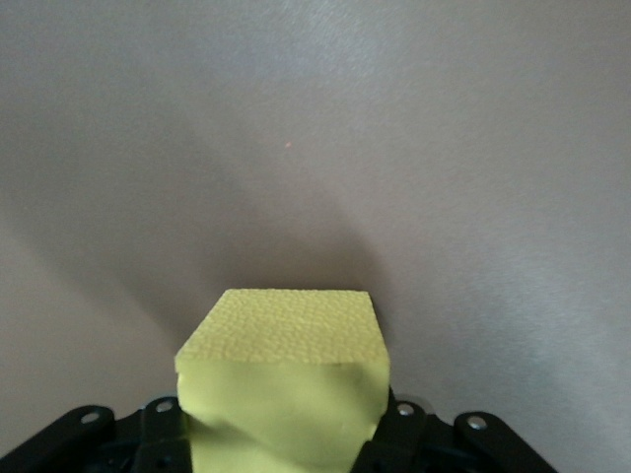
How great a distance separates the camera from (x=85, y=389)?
0.625 feet

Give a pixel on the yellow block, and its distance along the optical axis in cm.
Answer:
(285, 378), 10.3 cm

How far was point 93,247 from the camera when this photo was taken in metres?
0.17

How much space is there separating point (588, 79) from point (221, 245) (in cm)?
15.7

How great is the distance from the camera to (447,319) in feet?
0.54

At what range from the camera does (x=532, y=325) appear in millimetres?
160

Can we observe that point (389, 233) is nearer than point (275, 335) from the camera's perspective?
No

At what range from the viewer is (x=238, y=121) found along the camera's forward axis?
156mm

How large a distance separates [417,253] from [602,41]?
0.331 ft

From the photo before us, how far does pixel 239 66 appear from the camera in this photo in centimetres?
15.2

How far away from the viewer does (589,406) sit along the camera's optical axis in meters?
0.16

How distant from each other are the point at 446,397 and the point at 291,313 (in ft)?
0.29

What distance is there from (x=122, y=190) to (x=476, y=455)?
0.539ft

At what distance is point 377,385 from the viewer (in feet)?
0.35

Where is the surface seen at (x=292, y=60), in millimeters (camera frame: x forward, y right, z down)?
(149, -10, -71)

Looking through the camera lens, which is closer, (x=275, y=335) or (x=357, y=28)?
(x=275, y=335)

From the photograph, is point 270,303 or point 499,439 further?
point 270,303

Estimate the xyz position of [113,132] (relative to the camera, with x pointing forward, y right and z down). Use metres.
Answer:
(0.162, -0.088, -0.046)
